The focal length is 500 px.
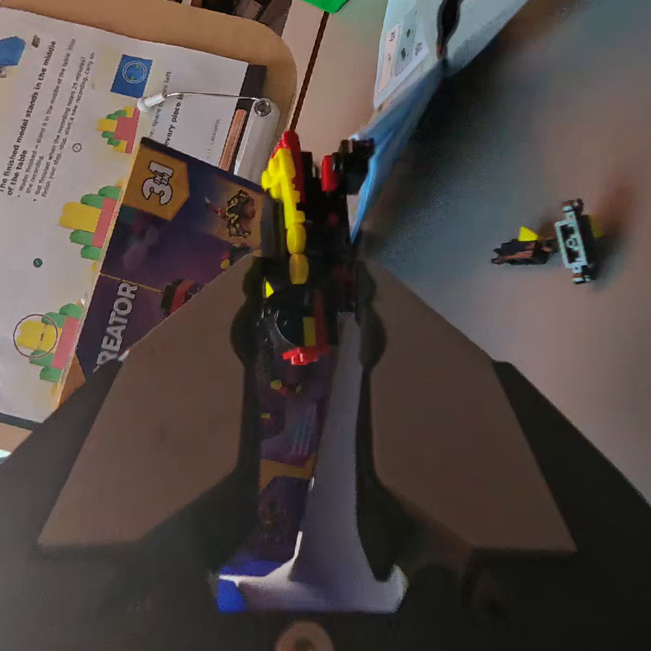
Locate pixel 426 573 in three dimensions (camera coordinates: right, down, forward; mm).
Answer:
(12, 30, 61)

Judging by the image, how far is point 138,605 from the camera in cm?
6.5

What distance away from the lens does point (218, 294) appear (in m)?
0.112

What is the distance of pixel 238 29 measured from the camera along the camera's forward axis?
1.176 feet

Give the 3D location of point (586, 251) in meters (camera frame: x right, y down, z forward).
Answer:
(0.084, -0.024, 0.162)

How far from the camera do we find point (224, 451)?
0.076 metres

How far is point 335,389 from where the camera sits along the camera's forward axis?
11.49 inches

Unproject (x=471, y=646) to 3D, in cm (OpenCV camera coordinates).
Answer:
(1.5, 3.3, 5.2)

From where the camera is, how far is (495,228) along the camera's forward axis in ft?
0.702

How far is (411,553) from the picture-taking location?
0.072 metres

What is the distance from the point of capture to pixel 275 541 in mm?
276

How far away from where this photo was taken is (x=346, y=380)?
28.5 cm
